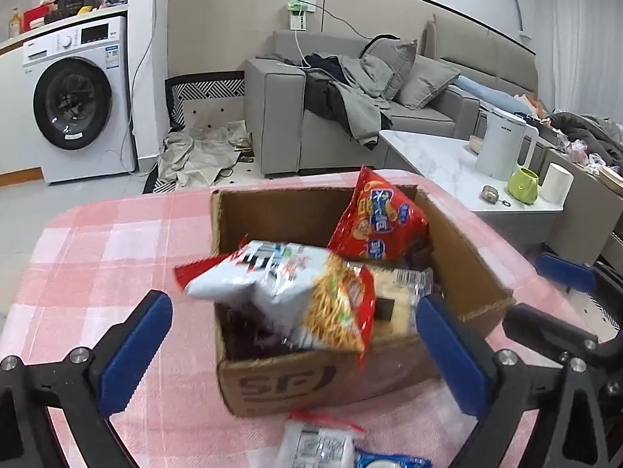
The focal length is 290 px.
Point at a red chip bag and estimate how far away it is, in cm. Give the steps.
Location: (382, 222)
Endpoints: (368, 258), (398, 189)
Size in pixels = √((398 - 368)² + (258 - 189)²) = 75 px
Actual size ≈ 6.4 cm
Distance from the camera = focal length · actual size / size in pixels = 290 · 6.4 / 75 = 24.7 cm
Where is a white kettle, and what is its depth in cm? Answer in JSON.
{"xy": [505, 130], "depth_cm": 78.5}
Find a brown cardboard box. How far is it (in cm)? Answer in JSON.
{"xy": [300, 216], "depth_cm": 27.6}
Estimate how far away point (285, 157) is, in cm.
148.4
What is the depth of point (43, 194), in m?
1.25
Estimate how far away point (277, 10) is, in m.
1.68
